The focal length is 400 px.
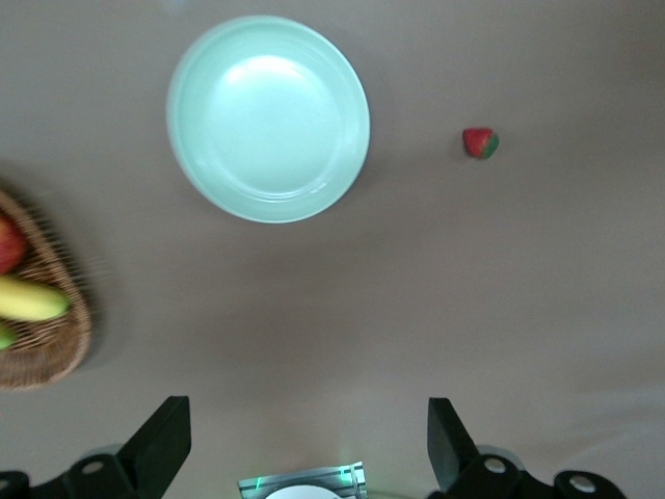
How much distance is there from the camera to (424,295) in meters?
0.510

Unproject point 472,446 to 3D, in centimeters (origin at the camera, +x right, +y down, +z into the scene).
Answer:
(4.0, 5.6, 11.6)

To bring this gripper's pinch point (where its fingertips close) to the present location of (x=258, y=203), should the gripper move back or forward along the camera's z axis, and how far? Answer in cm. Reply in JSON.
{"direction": "forward", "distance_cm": 27.5}

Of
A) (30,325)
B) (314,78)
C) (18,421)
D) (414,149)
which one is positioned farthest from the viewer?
(18,421)

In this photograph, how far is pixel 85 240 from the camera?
45.7cm

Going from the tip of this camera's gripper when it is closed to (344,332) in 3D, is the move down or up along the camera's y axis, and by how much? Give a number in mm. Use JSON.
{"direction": "down", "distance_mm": 39}

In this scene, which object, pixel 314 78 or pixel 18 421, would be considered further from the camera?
pixel 18 421

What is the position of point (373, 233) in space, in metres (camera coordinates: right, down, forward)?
(0.044, -0.024, 0.474)

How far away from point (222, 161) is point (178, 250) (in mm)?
120

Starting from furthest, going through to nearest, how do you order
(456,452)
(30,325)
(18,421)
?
(18,421) → (30,325) → (456,452)

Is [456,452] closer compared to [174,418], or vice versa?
[456,452]

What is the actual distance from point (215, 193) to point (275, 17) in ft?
0.601

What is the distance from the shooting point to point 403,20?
0.393m

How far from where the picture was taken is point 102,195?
43.9 cm

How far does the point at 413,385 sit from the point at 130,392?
1.268 feet

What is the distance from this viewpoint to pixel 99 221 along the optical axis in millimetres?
450

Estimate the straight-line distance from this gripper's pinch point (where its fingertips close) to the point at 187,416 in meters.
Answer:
0.047

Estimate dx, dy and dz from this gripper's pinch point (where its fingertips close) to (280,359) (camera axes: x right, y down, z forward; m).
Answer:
(-0.064, 0.077, 0.370)

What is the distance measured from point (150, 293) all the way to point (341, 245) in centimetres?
23.9

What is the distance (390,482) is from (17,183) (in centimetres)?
64.7

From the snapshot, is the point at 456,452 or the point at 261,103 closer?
the point at 456,452

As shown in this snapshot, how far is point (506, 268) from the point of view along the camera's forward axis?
1.651ft

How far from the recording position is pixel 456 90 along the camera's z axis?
421mm

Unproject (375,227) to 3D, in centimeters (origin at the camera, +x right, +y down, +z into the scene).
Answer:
(4.7, -3.1, 47.2)

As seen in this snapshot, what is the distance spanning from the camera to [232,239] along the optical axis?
1.533 ft

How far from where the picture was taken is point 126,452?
0.115 m
